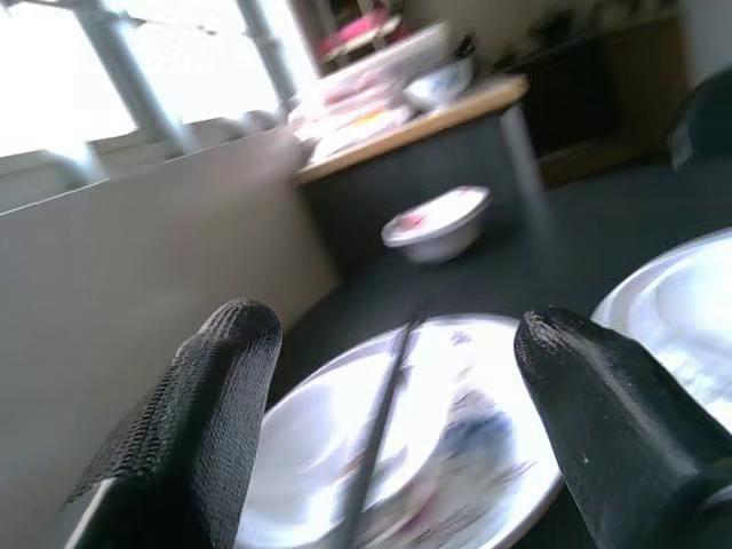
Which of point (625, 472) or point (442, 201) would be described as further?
point (442, 201)

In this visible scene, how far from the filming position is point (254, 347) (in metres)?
0.087

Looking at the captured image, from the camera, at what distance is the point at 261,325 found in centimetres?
9.5

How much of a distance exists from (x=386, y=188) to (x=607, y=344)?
29.23 inches

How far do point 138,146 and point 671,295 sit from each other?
0.627 metres

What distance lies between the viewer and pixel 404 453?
0.845 feet

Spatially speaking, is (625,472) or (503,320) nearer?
(625,472)

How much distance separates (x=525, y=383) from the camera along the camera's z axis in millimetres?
99

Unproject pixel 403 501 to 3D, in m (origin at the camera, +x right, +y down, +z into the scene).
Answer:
(0.018, 0.114, 0.233)

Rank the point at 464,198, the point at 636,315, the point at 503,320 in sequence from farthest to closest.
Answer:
the point at 464,198
the point at 503,320
the point at 636,315

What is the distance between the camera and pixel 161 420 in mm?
62

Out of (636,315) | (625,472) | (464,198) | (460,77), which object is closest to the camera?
(625,472)

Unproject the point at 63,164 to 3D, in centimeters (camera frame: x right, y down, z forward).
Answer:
(-32.0, -11.7, 48.7)

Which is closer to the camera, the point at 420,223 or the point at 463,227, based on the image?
the point at 463,227

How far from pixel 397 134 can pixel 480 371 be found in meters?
0.519

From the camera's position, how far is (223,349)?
7.7 centimetres

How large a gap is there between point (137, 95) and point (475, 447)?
2.116ft

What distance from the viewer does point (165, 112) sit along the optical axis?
66.2 centimetres

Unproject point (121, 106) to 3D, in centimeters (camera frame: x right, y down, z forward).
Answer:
(-33.2, -22.8, 62.6)

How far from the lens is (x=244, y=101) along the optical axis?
2.994 feet

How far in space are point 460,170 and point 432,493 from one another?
604 mm

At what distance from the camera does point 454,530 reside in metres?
0.238

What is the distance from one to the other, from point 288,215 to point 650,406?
742 mm
